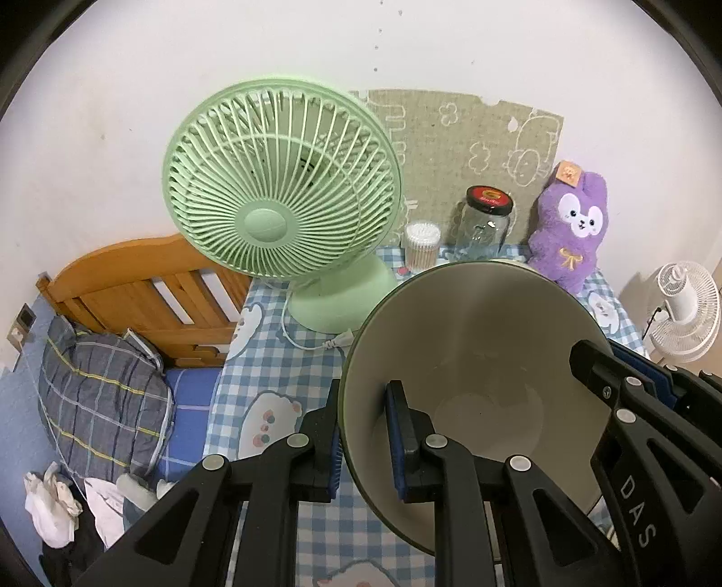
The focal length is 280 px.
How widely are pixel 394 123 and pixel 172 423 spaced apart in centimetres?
84.4

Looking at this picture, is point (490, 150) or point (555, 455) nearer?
point (555, 455)

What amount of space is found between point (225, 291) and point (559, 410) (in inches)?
22.31

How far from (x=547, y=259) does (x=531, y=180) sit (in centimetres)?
13.9

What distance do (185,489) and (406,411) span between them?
0.244 ft

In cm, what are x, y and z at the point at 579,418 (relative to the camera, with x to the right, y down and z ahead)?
(10.4, 5.0, 9.8)

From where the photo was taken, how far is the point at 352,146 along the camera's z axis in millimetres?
165

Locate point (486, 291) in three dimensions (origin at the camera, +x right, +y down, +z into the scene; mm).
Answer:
(57, -11, 121)

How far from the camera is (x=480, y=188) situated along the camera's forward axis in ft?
1.169

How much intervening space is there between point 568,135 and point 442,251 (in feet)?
1.076

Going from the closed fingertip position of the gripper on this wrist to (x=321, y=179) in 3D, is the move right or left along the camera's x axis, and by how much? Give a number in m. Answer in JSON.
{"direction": "left", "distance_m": 0.029}

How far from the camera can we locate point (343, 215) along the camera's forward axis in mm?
202

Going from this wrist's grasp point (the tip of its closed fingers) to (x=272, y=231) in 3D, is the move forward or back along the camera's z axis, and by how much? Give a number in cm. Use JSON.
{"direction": "forward", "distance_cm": 7.4}

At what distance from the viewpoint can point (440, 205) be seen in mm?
426

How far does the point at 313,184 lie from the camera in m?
0.175

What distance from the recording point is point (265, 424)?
30.4 centimetres

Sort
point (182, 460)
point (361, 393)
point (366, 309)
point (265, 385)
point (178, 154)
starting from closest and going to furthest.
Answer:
1. point (361, 393)
2. point (178, 154)
3. point (265, 385)
4. point (366, 309)
5. point (182, 460)

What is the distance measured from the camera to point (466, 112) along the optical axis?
0.299 meters

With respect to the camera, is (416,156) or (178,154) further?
(416,156)

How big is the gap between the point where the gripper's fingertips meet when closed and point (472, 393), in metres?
0.060

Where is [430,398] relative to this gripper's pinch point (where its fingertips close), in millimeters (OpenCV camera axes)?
(34, 8, 5)

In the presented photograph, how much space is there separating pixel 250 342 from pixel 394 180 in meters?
0.301

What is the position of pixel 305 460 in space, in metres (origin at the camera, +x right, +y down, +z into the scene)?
(-0.017, 0.043, 0.073)

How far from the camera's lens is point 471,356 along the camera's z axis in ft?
0.451

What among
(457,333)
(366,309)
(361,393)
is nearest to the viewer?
(361,393)

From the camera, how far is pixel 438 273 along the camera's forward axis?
0.115 metres

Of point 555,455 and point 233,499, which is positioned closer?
point 233,499
